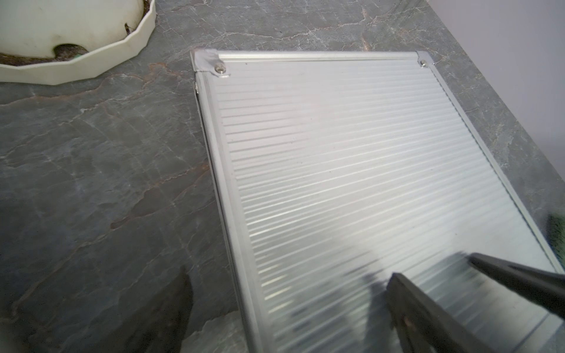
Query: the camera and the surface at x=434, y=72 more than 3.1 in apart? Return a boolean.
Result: true
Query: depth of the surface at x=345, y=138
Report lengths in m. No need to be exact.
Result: Depth: 0.12 m.
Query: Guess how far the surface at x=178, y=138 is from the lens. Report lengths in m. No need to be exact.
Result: Roughly 0.16 m.
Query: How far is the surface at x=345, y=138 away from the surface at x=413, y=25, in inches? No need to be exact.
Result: Close to 13 in.
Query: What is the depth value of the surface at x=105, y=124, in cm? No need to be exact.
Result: That's 15 cm.
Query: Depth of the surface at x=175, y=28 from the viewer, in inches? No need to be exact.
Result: Close to 8 in.
